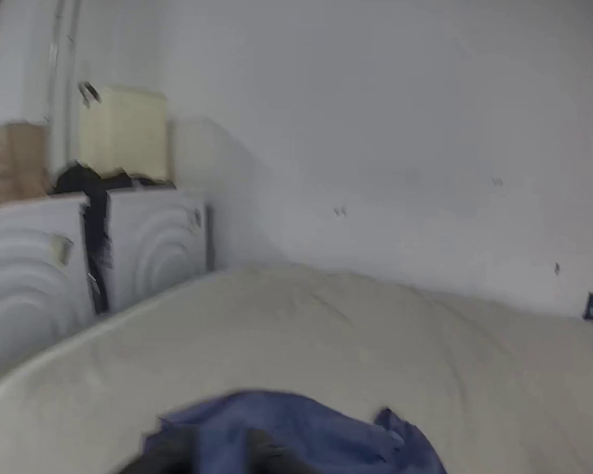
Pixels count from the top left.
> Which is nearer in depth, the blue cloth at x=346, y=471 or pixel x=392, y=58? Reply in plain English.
The blue cloth at x=346, y=471 is closest.
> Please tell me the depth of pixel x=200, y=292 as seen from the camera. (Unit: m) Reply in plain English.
0.847 m or so.
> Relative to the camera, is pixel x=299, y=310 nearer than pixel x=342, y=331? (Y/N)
N
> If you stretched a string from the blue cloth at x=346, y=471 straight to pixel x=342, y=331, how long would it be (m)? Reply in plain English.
0.388 m
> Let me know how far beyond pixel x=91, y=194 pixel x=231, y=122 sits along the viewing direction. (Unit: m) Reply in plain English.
About 0.579 m further away.
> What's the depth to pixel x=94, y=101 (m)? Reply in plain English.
The depth is 1.046 m.
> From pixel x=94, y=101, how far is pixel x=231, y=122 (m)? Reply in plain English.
0.650 m or so.
